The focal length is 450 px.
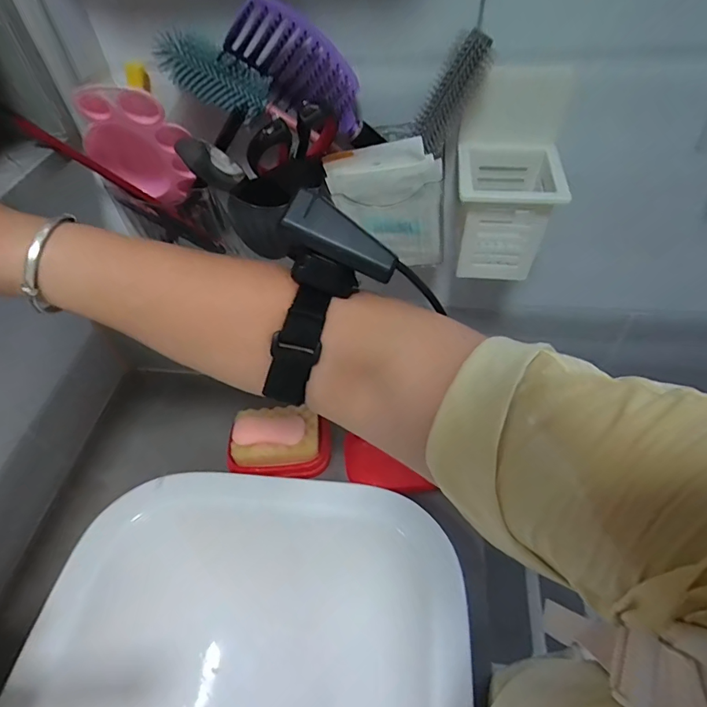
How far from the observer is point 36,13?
0.364 metres

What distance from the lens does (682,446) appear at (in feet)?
0.541

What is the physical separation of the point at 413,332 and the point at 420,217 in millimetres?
217

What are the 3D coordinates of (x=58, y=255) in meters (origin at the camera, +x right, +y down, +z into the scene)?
(-0.153, -0.051, 0.234)

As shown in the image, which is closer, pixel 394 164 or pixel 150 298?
pixel 150 298

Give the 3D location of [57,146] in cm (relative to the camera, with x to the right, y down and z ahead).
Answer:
(-25.7, -18.0, 39.1)

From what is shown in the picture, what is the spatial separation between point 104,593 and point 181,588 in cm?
7.9

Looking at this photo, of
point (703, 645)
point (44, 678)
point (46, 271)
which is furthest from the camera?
point (44, 678)

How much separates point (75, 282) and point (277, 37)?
0.282 m

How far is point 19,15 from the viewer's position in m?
0.356

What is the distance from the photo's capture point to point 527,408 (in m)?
0.196

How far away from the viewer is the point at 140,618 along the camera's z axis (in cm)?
49.4

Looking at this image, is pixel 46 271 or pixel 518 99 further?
pixel 518 99

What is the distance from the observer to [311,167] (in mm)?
410

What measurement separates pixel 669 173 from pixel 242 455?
58.7 cm

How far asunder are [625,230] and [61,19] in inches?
26.49

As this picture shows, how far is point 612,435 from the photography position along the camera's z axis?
17.8cm

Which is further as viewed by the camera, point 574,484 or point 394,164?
point 394,164

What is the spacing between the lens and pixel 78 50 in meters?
0.402

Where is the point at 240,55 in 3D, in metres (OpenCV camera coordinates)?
(-0.100, -0.264, 0.401)

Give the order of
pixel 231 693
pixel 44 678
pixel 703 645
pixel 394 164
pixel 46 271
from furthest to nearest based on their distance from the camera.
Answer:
pixel 231 693 → pixel 44 678 → pixel 394 164 → pixel 46 271 → pixel 703 645

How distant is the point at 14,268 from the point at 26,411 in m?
0.385

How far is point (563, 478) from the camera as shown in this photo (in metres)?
0.183
